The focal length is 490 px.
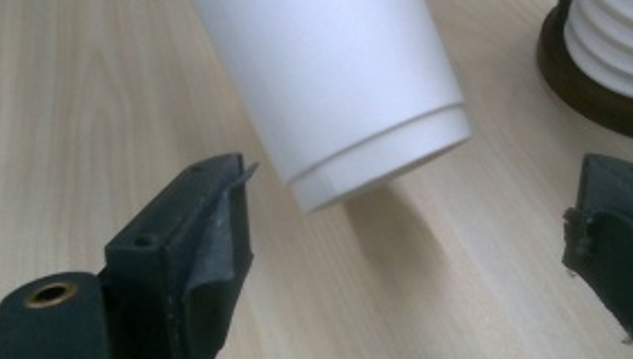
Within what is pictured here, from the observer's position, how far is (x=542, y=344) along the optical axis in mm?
156

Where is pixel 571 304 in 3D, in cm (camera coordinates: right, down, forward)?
(8.8, 4.3, 16.2)

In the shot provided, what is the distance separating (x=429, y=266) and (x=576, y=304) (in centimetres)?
5.2

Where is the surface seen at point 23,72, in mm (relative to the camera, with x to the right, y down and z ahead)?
(-158, -58, 275)

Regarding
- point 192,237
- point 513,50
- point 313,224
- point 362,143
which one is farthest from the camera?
point 513,50

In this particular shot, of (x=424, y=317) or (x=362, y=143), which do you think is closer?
(x=362, y=143)

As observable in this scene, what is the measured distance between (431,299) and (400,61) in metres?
0.089

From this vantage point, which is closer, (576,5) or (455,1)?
(576,5)

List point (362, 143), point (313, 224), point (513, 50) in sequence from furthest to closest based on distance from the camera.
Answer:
point (513, 50) > point (313, 224) > point (362, 143)

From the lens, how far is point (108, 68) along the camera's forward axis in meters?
0.269

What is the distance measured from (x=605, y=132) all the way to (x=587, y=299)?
8.2 cm

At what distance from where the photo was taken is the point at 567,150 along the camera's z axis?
0.199m

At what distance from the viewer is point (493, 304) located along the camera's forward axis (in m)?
0.166

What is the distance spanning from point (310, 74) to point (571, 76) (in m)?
0.146

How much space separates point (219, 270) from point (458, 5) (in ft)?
0.800

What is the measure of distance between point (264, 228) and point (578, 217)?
0.132 m

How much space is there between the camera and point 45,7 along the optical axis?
1.018 feet

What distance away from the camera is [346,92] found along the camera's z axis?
0.123 meters

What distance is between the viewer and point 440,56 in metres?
0.134

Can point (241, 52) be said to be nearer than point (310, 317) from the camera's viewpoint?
Yes

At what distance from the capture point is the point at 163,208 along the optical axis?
7.3 centimetres

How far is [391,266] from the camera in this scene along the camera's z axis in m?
0.180

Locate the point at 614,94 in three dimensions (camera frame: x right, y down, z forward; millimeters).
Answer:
(130, -37, 198)
